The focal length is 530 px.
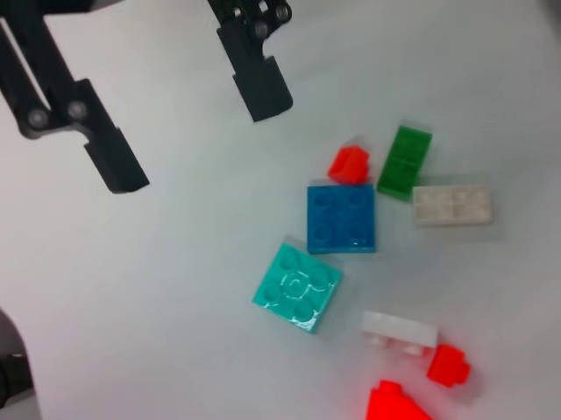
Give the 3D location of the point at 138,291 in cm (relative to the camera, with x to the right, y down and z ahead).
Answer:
(-7.2, 3.8, 26.2)

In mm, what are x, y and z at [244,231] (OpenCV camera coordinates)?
(-20, 9, 260)

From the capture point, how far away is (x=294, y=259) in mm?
243

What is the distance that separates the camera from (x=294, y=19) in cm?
28.5

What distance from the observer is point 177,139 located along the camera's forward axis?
279 millimetres

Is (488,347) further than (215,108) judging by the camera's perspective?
No

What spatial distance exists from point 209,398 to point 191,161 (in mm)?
117

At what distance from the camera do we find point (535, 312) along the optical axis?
22.9 cm

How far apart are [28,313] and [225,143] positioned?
0.429ft

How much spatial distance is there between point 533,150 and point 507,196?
25mm

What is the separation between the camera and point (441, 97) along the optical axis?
26.0cm

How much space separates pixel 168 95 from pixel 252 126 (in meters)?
0.05

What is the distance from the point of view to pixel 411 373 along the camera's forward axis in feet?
0.76

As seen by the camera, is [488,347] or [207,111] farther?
[207,111]

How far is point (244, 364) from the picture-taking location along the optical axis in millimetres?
244

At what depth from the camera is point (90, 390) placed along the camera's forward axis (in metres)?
0.25

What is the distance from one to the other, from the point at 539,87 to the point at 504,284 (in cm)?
9.6

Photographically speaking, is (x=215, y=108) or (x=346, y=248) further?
(x=215, y=108)

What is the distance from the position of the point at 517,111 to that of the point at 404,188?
0.218 ft

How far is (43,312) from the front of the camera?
267mm

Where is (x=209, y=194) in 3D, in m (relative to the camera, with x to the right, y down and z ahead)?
(-0.039, -0.010, 0.268)
